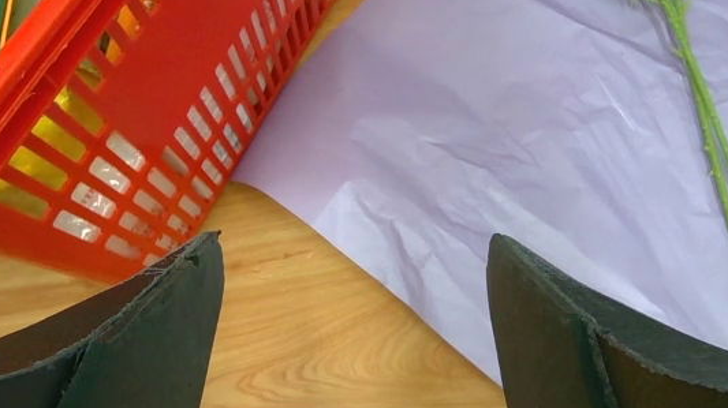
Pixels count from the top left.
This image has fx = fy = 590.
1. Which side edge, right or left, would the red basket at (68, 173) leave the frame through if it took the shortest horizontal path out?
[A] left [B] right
[A] left
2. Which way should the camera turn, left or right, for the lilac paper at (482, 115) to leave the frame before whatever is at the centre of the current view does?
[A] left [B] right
[A] left
